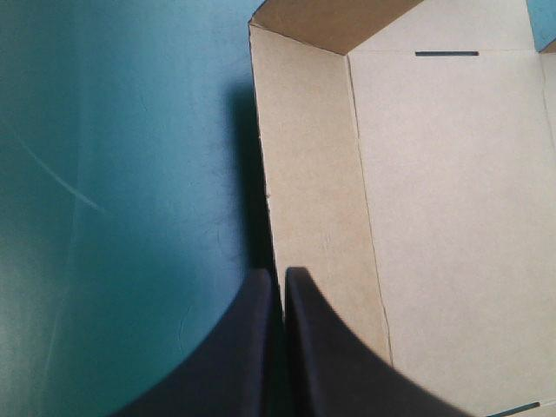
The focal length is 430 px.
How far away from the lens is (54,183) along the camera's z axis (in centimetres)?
25.4

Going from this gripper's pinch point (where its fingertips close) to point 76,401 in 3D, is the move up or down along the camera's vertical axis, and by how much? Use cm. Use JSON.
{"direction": "down", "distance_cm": 8.7}

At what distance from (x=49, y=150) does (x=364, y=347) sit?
237 mm

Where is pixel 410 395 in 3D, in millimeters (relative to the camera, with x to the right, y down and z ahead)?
(19, 30, 62)

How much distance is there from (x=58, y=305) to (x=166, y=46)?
0.564 feet

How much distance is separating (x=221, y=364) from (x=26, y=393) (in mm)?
219

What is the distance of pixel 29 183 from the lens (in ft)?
0.823

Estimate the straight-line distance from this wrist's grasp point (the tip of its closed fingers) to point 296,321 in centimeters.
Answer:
3.1

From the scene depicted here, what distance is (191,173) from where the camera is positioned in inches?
10.81

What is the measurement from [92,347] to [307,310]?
20.0 cm

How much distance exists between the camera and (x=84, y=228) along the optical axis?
254mm

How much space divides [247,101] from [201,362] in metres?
0.234

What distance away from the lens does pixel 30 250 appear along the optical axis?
24.6 cm

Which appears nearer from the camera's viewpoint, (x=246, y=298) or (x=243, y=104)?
(x=246, y=298)

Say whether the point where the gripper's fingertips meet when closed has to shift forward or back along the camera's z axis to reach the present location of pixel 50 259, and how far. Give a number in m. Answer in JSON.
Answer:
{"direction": "forward", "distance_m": 0.128}

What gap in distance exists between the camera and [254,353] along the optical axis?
0.076 m

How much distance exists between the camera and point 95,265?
0.827ft

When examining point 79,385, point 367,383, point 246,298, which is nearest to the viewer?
point 367,383

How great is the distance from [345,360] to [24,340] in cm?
22.8

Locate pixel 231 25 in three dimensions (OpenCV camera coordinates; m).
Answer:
(-0.029, -0.111, 0.296)

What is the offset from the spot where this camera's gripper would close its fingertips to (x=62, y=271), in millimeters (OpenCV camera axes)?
(-123, 17, 128)

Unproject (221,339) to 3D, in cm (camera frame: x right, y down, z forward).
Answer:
(-1.0, 2.9, 8.1)

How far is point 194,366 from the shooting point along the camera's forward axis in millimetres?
72

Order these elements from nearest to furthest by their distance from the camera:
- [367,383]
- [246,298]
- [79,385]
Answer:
[367,383]
[246,298]
[79,385]

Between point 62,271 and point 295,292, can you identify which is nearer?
point 295,292

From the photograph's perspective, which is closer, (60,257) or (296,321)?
(296,321)

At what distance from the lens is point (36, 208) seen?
0.250 meters
